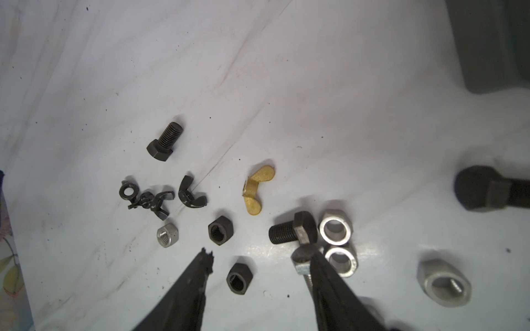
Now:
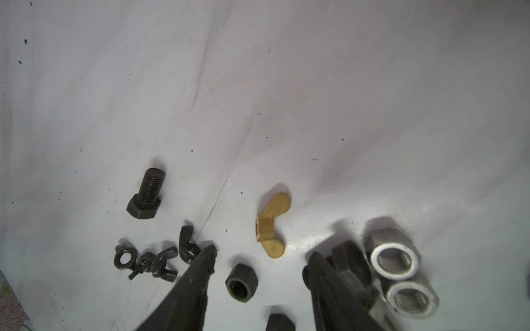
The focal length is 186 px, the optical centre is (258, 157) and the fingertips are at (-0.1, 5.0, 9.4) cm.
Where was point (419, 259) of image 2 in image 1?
[351, 233]
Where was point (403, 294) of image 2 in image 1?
[336, 256]
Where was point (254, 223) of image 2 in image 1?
[243, 184]
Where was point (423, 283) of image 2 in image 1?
[350, 250]
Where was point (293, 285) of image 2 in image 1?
[260, 240]
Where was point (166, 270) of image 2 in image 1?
[160, 209]
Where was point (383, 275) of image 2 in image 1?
[325, 239]
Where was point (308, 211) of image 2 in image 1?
[285, 185]
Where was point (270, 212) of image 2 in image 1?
[258, 177]
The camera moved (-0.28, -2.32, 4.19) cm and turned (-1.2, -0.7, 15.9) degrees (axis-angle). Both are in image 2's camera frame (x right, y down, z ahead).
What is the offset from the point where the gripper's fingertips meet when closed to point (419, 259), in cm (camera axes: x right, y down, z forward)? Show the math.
Same point in image 1: (351, 233)
Lens distortion: small
With the camera's turn undone = (351, 233) rotated by (1.2, 0.7, -15.9) degrees = (370, 200)
Parallax in y = 200 - 259 = -59 px
Pixels from centre = 200 - 157 = 43 px
Depth = (focal length · move down - pixels from centre · move ahead) / parallax = (186 · (-2.32) - 43 · 4.19) / (-59) = (-431.52 - 180.17) / (-59) = -611.69 / (-59) = 10.4 cm
Right of the camera ≈ 9.1 cm
Down from the camera ≈ 5.4 cm
From the fingertips = (right, down, depth) - fingertips = (9.1, 5.4, 10.4) - (-0.1, 5.0, 9.4) = (9.2, 0.4, 1.0) cm
Between the fingers? no
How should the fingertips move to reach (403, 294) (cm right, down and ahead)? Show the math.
Same point in image 1: (336, 256)
Lens distortion: small
With the camera's turn undone = (336, 256) rotated by (1.2, 0.7, -15.9) degrees = (361, 226)
Parallax in y = 226 - 294 = -68 px
Pixels from centre = 226 - 157 = 69 px
Depth = (focal length · move down - pixels from centre · move ahead) / parallax = (186 · (-2.32) - 69 · 4.19) / (-68) = (-431.52 - 289.11) / (-68) = -720.63 / (-68) = 10.6 cm
Right of the camera ≈ 8.3 cm
Down from the camera ≈ 7.4 cm
From the fingertips = (right, down, depth) - fingertips = (8.3, 7.4, 10.6) - (-0.1, 5.0, 9.4) = (8.4, 2.4, 1.2) cm
Between the fingers? no
